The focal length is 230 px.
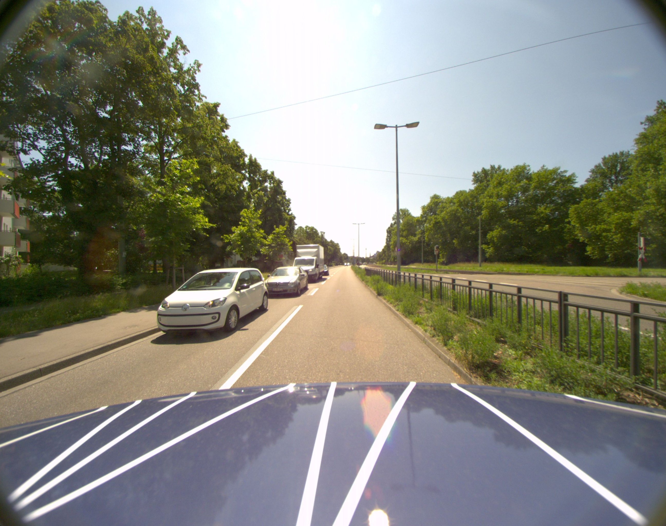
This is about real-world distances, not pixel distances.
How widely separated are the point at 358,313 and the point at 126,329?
6.23 meters

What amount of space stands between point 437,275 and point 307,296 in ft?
66.1

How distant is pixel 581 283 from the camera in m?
15.1

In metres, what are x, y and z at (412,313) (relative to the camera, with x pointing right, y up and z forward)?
(2.00, -1.25, 6.04)

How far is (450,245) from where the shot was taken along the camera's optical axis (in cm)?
6586

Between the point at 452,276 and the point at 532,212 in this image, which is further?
the point at 532,212

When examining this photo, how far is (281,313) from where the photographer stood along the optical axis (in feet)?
25.8

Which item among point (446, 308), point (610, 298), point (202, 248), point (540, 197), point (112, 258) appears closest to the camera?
point (446, 308)

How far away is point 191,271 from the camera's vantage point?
17.8m

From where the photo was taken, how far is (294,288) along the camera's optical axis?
36.0ft

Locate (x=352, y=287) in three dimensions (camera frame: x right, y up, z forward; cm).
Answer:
(122, -145, 1591)

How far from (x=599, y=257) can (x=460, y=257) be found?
934 inches

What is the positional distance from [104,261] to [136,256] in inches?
60.9

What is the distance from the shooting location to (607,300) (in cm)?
973

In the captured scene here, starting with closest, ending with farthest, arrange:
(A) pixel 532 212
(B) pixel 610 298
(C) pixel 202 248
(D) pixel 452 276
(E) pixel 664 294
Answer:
(E) pixel 664 294
(B) pixel 610 298
(C) pixel 202 248
(D) pixel 452 276
(A) pixel 532 212

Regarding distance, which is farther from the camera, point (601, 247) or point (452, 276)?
point (601, 247)

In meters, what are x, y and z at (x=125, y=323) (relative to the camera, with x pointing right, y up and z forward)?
(-5.78, -1.60, 6.46)

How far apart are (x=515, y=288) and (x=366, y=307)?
37.0ft

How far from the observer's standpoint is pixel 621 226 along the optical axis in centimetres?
3263

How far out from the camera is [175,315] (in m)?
4.97

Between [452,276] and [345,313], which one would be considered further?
[452,276]

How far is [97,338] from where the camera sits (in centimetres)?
523

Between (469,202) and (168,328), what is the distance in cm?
7116
